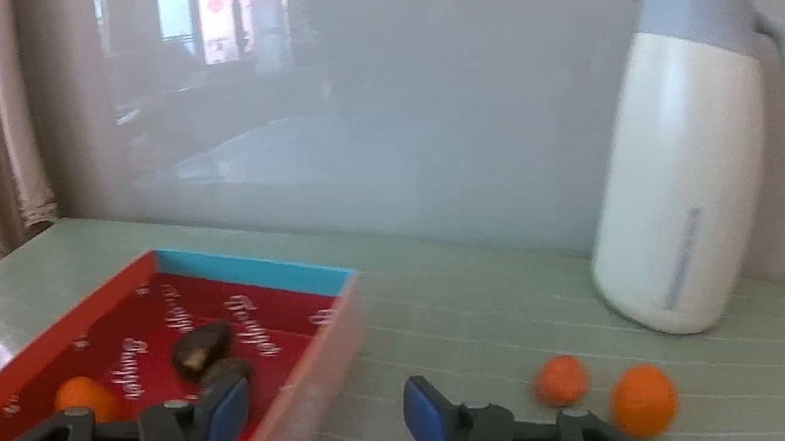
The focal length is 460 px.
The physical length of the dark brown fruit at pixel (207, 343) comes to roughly 4.5 cm.
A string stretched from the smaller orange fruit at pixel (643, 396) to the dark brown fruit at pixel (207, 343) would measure 25.4 cm.
